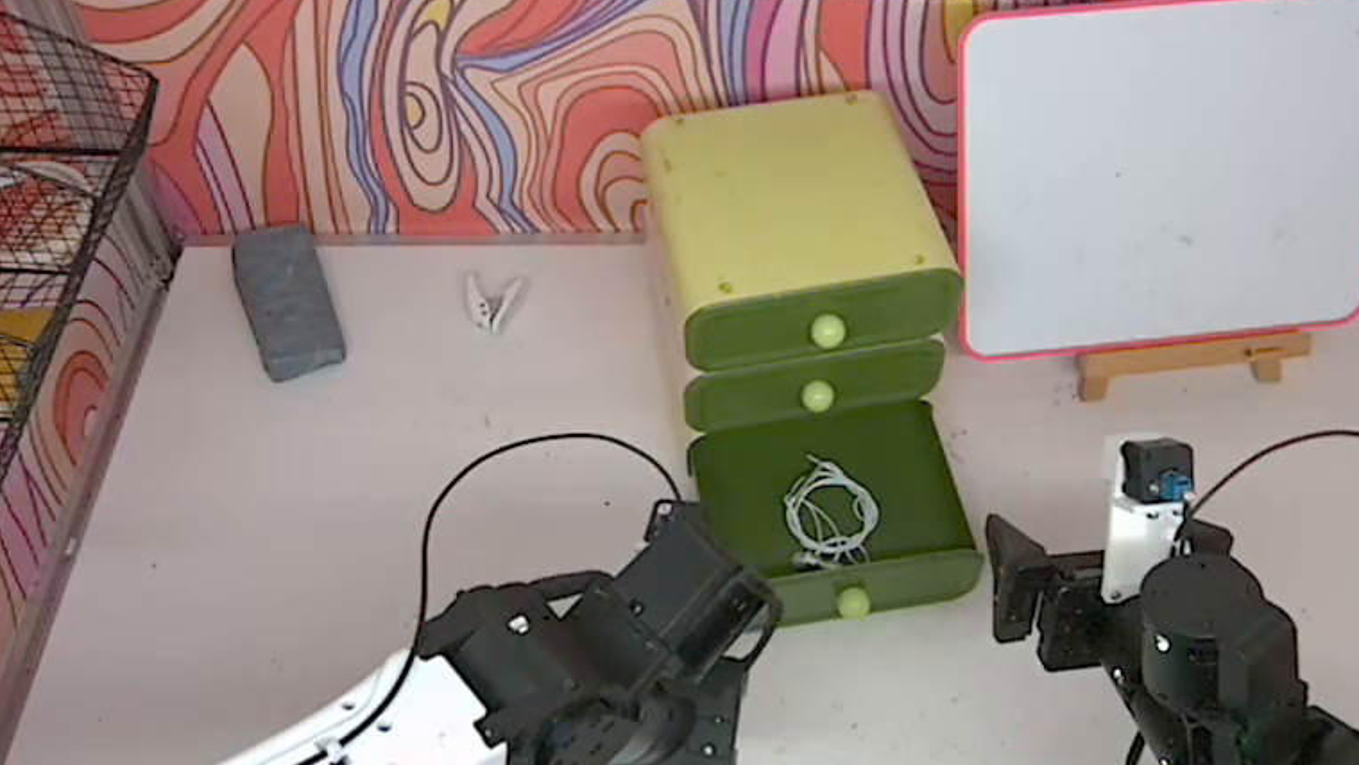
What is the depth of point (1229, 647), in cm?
60.2
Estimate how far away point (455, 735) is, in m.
0.510
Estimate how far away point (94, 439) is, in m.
1.146
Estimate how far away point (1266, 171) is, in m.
1.031
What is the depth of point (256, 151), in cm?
118.4
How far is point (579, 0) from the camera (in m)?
1.079
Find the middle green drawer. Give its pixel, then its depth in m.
(770, 395), 0.962 m
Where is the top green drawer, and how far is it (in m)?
(851, 314), 0.906 m
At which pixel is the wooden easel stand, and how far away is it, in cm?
(1264, 355), 107.8 cm
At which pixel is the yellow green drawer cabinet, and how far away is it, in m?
(815, 203), 0.943 m
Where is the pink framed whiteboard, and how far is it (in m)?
(1161, 171), 1.031 m
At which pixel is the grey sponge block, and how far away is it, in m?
(296, 326), 1.133 m
